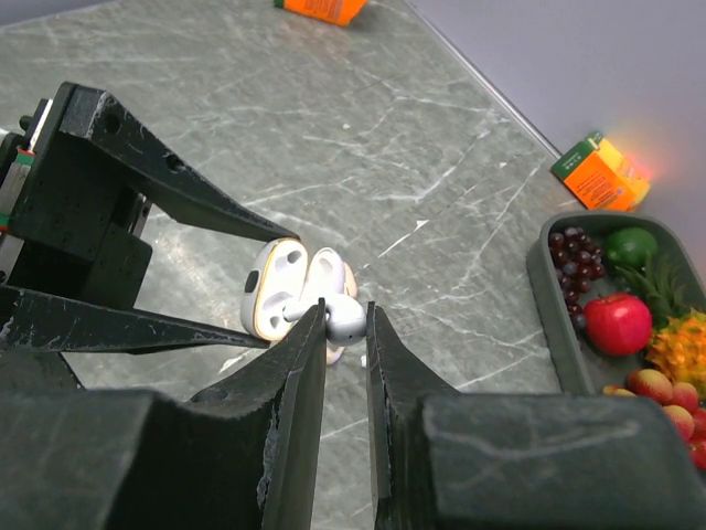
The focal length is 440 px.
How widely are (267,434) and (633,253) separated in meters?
0.663

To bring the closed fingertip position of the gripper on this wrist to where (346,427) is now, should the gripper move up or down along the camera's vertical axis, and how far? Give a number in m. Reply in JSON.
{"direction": "down", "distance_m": 0.153}

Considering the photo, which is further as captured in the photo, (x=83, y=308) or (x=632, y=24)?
(x=632, y=24)

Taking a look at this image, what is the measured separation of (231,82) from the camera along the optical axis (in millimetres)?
592

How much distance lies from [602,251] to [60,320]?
0.646 metres

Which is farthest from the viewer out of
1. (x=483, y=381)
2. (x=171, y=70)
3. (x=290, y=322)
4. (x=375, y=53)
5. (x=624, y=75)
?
(x=375, y=53)

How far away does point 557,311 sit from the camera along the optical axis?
52.3cm

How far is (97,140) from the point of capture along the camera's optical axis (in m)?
0.163

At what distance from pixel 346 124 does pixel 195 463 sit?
61.5 centimetres

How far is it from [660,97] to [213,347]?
671 millimetres

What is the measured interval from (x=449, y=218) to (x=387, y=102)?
0.209 meters

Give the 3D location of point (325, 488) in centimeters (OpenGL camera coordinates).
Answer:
(-3.4, -22.0, -42.1)

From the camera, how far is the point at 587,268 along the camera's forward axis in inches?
22.24

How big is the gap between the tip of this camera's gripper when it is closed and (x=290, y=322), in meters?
0.080

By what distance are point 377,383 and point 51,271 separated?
17.1cm

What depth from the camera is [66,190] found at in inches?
6.69

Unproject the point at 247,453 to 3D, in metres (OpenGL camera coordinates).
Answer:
(-0.014, -0.024, -0.054)

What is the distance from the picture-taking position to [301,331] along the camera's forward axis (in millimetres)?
116

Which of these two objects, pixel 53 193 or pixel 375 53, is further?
pixel 375 53

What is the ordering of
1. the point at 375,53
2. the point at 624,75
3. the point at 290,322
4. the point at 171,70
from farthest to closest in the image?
the point at 375,53 → the point at 624,75 → the point at 171,70 → the point at 290,322

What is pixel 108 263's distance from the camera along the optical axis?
20.8 centimetres

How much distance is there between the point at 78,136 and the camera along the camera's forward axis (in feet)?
0.521

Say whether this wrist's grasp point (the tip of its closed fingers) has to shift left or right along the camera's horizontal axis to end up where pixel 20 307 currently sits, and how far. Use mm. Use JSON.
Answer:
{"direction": "left", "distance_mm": 110}

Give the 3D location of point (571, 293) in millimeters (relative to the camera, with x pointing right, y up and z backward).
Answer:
(272, -39, -557)

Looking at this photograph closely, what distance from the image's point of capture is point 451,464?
31mm

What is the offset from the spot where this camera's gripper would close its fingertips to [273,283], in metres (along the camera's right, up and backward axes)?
(-0.039, 0.008, -0.069)

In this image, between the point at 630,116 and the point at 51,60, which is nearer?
the point at 51,60
